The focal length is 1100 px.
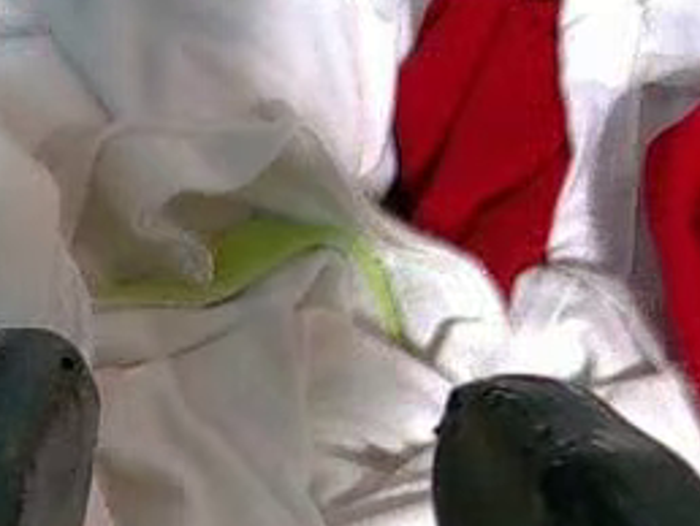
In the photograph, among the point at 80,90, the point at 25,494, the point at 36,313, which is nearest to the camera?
the point at 25,494

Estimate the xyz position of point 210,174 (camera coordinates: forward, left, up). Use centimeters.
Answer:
(20.2, 2.6, 1.6)

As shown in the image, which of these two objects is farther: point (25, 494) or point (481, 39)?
point (481, 39)

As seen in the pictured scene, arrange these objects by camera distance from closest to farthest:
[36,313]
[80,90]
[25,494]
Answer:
[25,494], [36,313], [80,90]

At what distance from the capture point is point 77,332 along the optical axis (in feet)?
0.55

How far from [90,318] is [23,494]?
106mm

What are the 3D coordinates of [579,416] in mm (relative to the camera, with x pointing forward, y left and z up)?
(91, -18, -12)

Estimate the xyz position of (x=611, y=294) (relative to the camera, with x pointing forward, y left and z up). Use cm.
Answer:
(22.3, -4.9, -0.6)

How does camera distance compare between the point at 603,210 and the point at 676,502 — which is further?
the point at 603,210

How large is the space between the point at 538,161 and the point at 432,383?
5.8 cm

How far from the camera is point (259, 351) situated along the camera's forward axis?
0.19 metres

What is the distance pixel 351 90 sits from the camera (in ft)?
0.76

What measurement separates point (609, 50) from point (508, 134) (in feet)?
0.09

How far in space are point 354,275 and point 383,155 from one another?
1.64 inches

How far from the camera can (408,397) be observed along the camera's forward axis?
200 millimetres

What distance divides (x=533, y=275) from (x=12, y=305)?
10.8 cm

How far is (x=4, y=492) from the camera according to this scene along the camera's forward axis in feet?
0.23

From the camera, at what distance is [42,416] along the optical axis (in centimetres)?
8.0

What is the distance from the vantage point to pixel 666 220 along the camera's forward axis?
0.696 ft

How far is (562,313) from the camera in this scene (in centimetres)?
21.8

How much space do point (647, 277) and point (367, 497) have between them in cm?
7.5

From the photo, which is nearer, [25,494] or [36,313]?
[25,494]

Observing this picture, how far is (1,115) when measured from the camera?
183 mm
